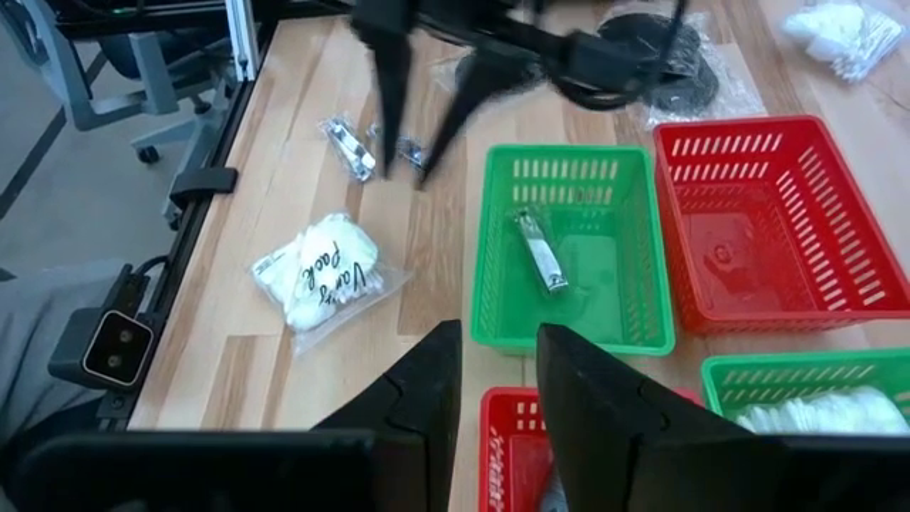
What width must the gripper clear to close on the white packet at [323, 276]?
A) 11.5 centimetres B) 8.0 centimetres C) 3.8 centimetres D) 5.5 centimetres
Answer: B
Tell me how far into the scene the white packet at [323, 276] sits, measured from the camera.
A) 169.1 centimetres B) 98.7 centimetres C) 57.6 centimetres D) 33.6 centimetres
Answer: D
